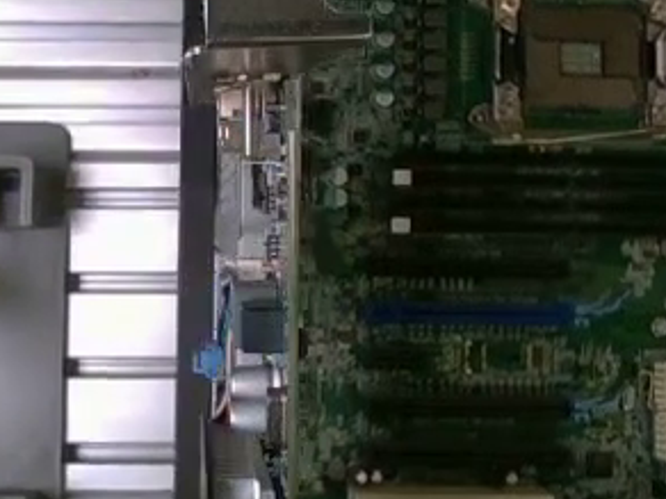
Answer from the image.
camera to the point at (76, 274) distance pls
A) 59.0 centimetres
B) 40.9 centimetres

B

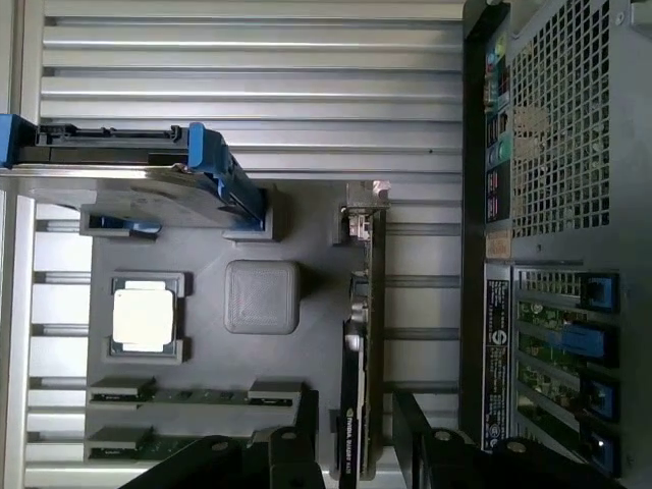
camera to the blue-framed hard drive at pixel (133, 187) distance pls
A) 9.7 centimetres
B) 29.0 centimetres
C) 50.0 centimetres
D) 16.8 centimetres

D

